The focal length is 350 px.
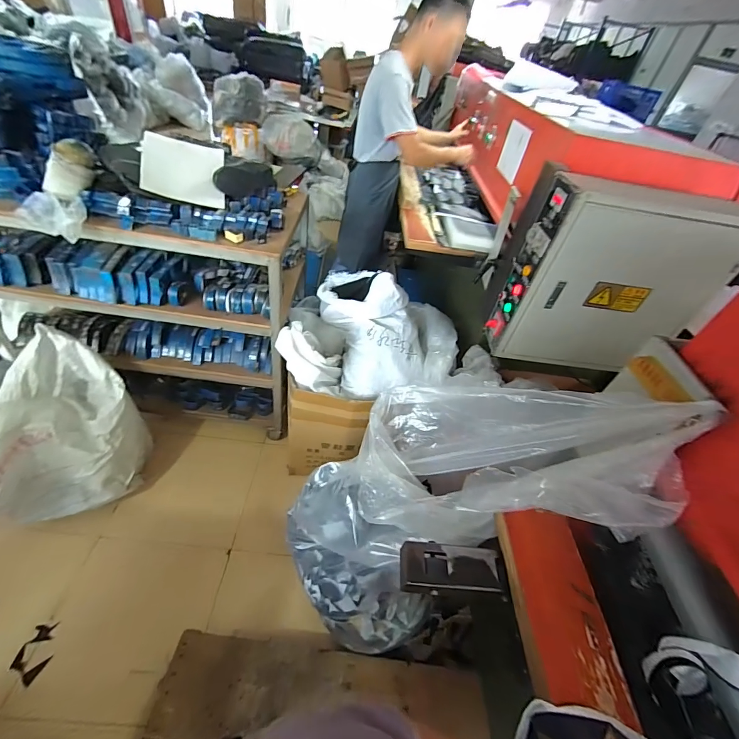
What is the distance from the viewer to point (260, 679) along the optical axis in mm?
1032

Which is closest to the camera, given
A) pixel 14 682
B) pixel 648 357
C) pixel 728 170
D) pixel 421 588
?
pixel 421 588

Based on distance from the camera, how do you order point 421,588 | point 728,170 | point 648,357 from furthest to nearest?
point 728,170 > point 648,357 > point 421,588

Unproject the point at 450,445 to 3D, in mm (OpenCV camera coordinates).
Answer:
(178, 167, 786)

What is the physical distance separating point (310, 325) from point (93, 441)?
2.929 feet

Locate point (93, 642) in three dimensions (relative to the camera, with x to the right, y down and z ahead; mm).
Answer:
(-895, 883, 1150)

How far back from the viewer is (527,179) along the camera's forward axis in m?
1.16

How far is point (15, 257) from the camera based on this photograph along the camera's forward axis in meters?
1.23

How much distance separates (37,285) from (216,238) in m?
0.71

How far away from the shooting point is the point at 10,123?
106.2cm

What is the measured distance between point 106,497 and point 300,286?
118.8 centimetres

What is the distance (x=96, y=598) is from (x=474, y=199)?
6.938 feet

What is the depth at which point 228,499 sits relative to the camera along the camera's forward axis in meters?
1.51

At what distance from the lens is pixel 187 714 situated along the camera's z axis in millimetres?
953

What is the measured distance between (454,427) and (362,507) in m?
0.26

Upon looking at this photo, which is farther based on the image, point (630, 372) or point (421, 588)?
point (630, 372)

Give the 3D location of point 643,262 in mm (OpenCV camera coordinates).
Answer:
(719, -281, 932)

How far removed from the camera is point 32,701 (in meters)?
1.00

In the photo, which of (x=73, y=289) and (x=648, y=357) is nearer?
(x=648, y=357)

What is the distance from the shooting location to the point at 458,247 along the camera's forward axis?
1.32m

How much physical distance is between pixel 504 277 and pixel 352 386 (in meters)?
0.64

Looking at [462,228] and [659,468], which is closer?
[659,468]

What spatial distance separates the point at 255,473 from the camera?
1.61m
